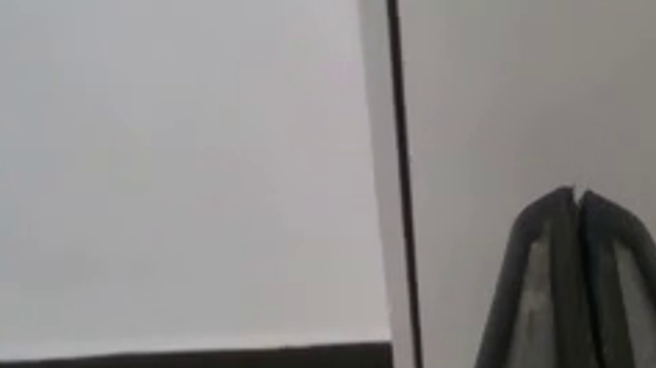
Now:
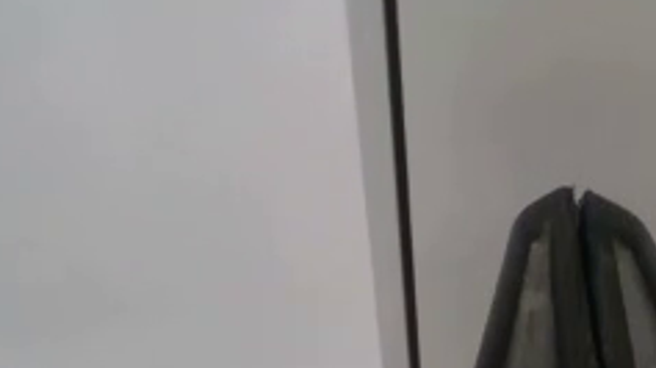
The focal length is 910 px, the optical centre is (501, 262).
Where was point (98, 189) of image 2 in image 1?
[121, 145]
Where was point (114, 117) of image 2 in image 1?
[137, 76]
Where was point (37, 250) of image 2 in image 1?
[65, 204]
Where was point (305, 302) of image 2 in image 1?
[312, 253]
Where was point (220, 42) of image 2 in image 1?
[233, 5]
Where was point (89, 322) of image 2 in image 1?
[112, 273]
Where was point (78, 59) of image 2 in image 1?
[105, 22]
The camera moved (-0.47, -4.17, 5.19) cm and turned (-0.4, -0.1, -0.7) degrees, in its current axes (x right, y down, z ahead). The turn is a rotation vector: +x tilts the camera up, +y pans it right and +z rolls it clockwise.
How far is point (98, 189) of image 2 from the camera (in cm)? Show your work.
Match in image 1: (121, 145)
Lens distortion: small
Corrected for the turn = (121, 145) rotated by (0.4, 0.1, 0.7) degrees = (124, 134)
Shift in y = 134 - 189 = -55 px
Pixels from centre = 134 - 262 = -128 px
Depth = (focal length * move down - pixels from centre * move ahead) / shift = (910 * (-4.17) - (-128) * 5.19) / (-55) = (-3794.7 - (-664.32)) / (-55) = -3130.38 / (-55) = 56.9 cm
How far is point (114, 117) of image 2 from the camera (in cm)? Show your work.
Match in image 1: (137, 76)
Lens distortion: small
Corrected for the turn = (137, 76) rotated by (0.4, 0.1, 0.7) degrees = (141, 65)
Shift in y = 65 - 117 = -52 px
Pixels from centre = 65 - 262 = -197 px
Depth = (focal length * move down - pixels from centre * move ahead) / shift = (910 * (-4.17) - (-197) * 5.19) / (-52) = (-3794.7 - (-1022.43)) / (-52) = -2772.27 / (-52) = 53.3 cm
